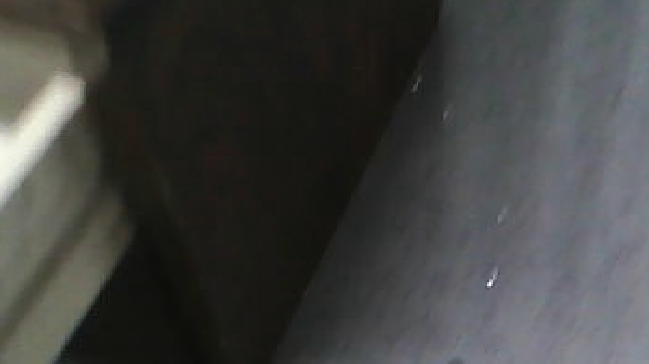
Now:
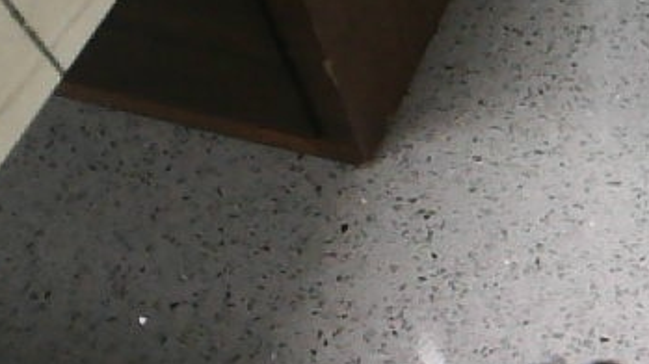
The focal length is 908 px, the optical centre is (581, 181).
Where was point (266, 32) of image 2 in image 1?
[179, 318]
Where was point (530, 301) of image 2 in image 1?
out of view
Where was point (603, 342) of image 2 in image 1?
out of view
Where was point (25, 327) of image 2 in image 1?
out of view
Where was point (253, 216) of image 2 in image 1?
out of view
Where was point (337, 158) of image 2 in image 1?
out of view
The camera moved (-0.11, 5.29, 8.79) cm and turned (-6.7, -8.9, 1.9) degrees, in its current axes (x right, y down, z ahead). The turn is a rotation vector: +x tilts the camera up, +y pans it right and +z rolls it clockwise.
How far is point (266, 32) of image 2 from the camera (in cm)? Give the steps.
In image 1: (179, 318)
Lens distortion: small
Corrected for the turn = (179, 318) rotated by (6.7, 8.9, -1.9) degrees = (344, 216)
Parallax in y = 216 - 32 = 184 px
Pixels from centre = 216 - 181 = 35 px
Depth = (focal length * move down - pixels from centre * move ahead) / parallax = (908 * 5.29 - 35 * 8.79) / 184 = (4803.32 - 307.65) / 184 = 4495.67 / 184 = 24.4 cm
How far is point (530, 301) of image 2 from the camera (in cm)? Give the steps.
In image 1: out of view, so can't triangulate
Depth: about 27.7 cm
